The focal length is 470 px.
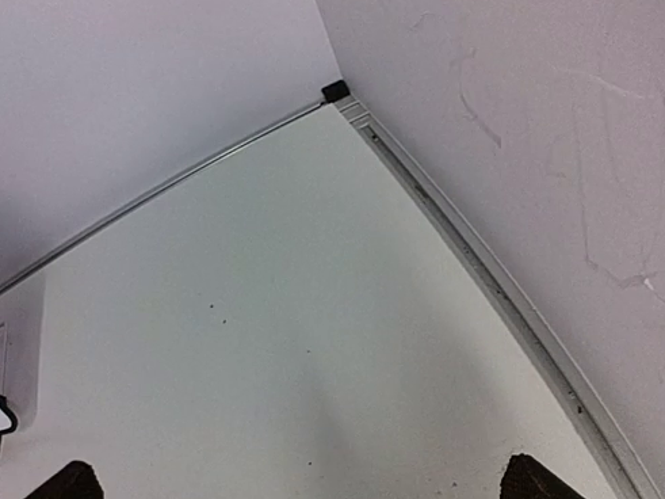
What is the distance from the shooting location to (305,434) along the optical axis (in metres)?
0.301

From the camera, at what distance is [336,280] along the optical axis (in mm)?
372

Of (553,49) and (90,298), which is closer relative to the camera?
(553,49)

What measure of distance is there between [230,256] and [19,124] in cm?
30.6

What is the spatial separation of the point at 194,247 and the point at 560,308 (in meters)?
0.332

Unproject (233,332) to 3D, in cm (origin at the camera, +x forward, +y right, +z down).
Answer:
(36.9, -8.0, 6.8)

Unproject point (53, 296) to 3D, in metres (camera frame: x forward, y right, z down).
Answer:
(0.474, -0.323, 0.054)

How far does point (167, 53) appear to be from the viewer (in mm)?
465

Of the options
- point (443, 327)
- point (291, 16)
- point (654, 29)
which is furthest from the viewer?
point (291, 16)

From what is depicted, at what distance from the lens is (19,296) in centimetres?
49.7

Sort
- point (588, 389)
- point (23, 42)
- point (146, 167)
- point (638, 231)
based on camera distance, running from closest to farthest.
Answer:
point (638, 231) → point (588, 389) → point (23, 42) → point (146, 167)

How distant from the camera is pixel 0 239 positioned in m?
0.520

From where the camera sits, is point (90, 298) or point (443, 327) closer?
point (443, 327)

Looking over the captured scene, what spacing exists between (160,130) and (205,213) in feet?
0.456

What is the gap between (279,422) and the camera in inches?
12.25

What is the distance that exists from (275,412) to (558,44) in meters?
0.285

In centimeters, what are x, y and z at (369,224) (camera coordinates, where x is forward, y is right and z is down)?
(39.7, 3.1, -2.1)

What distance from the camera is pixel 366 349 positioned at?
327 mm

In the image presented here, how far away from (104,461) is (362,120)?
0.427 metres

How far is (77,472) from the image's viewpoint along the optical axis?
8.2cm

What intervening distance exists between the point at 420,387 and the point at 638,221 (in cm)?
17.8

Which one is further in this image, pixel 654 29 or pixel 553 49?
pixel 553 49

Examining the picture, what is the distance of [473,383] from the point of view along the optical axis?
0.289 meters
